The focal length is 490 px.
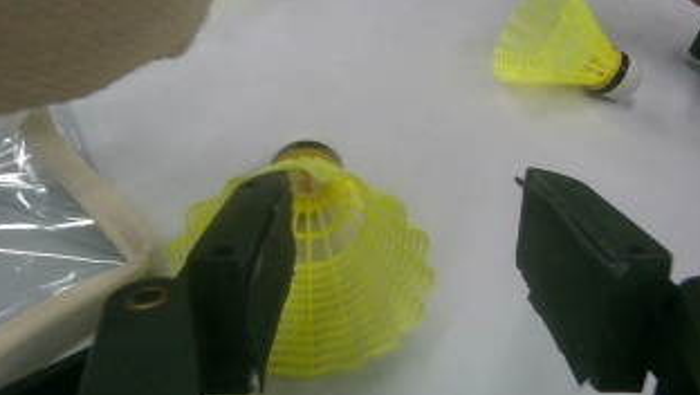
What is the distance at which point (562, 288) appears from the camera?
3.21 inches

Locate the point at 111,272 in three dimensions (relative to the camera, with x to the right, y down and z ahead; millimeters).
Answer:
(-68, 21, 140)

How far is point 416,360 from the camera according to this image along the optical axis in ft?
0.491

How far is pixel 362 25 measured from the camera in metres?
0.297

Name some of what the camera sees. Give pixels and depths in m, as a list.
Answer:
- yellow shuttlecock (355, 268): 0.149 m

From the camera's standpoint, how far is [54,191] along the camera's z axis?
0.510 feet

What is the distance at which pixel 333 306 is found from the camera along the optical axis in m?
0.147

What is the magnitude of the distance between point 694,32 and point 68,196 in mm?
481

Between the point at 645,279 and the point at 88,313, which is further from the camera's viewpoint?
the point at 88,313

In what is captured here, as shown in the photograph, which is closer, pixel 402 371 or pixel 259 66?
pixel 402 371

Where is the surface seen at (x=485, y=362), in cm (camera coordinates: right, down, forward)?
(4.3, 5.2, 15.4)

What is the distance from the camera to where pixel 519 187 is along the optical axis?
0.706 feet

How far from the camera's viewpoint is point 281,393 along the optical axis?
0.135 metres

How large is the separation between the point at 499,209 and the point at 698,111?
0.656ft

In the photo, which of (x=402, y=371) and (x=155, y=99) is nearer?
(x=402, y=371)

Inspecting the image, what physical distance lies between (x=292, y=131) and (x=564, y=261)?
0.151 m

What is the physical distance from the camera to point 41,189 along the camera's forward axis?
0.155m

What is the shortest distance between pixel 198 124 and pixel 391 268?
0.114 metres
